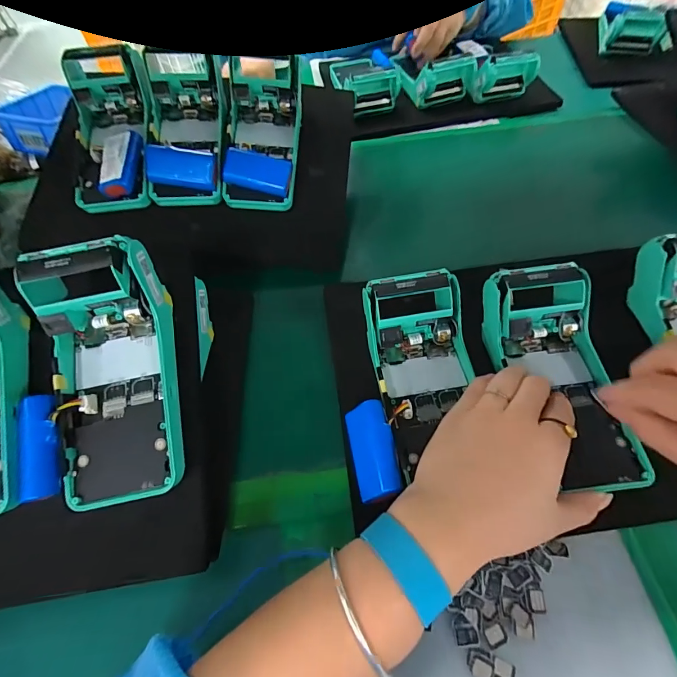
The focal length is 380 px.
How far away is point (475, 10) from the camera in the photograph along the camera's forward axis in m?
0.60

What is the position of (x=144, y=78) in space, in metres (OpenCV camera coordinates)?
(-0.203, -0.272, 0.396)

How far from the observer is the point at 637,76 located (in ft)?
1.89

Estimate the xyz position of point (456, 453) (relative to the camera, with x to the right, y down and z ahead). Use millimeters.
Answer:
(76, 74, 243)

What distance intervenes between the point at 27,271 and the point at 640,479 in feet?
1.40

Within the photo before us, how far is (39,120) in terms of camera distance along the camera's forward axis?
55.7 cm

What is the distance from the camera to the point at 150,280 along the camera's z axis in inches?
10.50

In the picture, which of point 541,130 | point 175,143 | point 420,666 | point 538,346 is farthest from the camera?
point 541,130

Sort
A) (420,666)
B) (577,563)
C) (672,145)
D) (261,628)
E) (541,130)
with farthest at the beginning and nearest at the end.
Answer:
(541,130) → (672,145) → (577,563) → (420,666) → (261,628)

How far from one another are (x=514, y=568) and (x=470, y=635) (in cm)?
5.1

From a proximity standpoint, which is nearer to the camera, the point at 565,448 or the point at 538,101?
the point at 565,448

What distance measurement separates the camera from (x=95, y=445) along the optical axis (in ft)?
0.85

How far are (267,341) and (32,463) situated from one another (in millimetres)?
199

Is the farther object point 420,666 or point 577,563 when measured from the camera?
point 577,563

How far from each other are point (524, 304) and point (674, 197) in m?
0.33

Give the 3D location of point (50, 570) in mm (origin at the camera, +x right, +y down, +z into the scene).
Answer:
(-276, 222, 362)

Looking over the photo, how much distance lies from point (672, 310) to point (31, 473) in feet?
1.69

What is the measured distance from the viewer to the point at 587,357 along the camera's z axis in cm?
31.2

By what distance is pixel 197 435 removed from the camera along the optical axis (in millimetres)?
283

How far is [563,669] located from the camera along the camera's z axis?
23.7 centimetres

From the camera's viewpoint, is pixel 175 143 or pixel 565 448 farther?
pixel 175 143

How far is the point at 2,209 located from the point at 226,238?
0.34m

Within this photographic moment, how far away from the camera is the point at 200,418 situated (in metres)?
0.29
